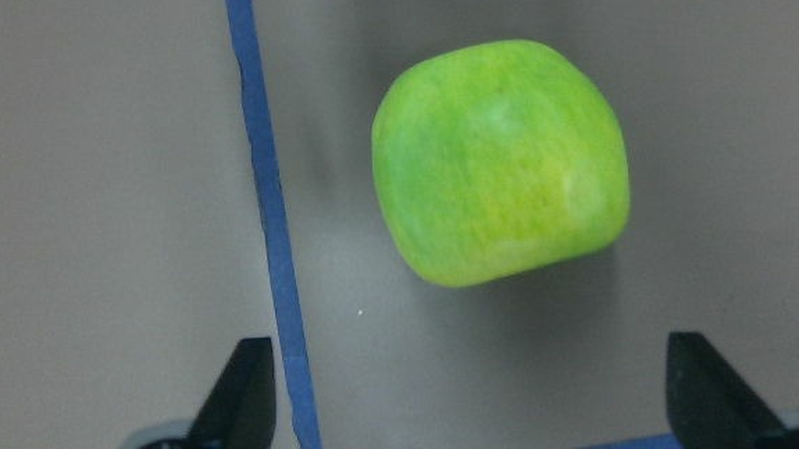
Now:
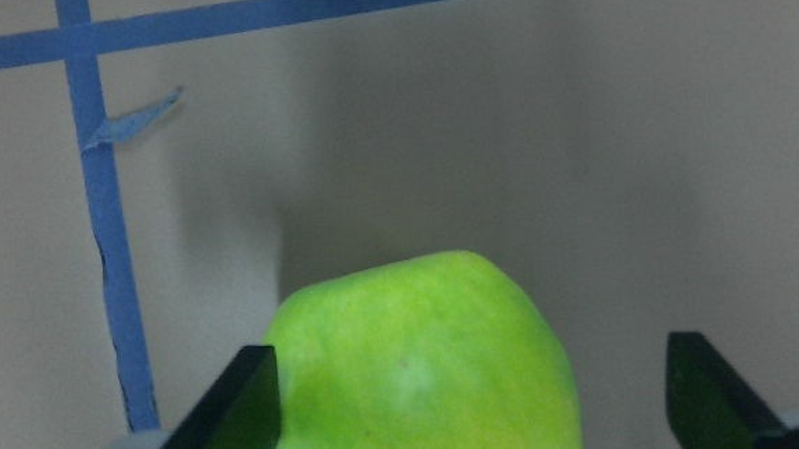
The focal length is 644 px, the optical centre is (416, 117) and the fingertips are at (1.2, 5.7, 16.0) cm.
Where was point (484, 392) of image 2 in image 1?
[560, 111]
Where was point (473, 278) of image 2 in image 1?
[544, 49]
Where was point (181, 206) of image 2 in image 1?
[302, 29]
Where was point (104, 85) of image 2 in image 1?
out of view
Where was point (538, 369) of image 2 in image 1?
[597, 105]
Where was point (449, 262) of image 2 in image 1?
[526, 42]
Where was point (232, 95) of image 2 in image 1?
out of view
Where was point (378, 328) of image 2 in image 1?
[478, 72]
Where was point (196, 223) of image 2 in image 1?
[314, 43]
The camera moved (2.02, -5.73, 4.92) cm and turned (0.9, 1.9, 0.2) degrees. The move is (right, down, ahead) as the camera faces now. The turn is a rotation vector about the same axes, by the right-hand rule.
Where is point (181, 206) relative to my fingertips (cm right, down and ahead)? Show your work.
Match in image 1: (302, 29)
Lens distortion: small
With the camera's turn undone = (302, 29) rotated by (-0.9, -1.9, -0.2) degrees = (280, 39)
Parallax in y = 39 − 206 = -167 px
Pixels from centre = 39 − 117 = -78 px
Depth = (focal length × move down − pixels from centre × move ahead) ÷ parallax = (644 × (-5.73) − (-78) × 4.92) ÷ (-167) = (-3690.12 − (-383.76)) ÷ (-167) = -3306.36 ÷ (-167) = 19.8 cm
Right of the camera = (x − centre x) × depth ÷ focal length = (181 − 416) × 19.8 ÷ 644 = -7.2 cm
Down from the camera = (y − centre y) × depth ÷ focal length = (206 − 117) × 19.8 ÷ 644 = 2.7 cm
Offset = (right, down, depth) − fingertips = (-7.2, 2.7, 19.8) − (1.2, 5.7, 16.0) = (-8.4, -3.0, 3.8) cm
Between the fingers? no
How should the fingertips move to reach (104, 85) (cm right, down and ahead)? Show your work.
Match in image 1: out of view, so can't triangulate
Depth ≈ 19.7 cm
Right of the camera = (x − centre x) × depth ÷ focal length = (104 − 416) × 19.7 ÷ 644 = -9.5 cm
Down from the camera = (y − centre y) × depth ÷ focal length = (85 − 117) × 19.7 ÷ 644 = -1.0 cm
Offset = (right, down, depth) − fingertips = (-9.5, -1.0, 19.7) − (1.2, 5.7, 16.0) = (-10.7, -6.7, 3.7) cm
Between the fingers? no
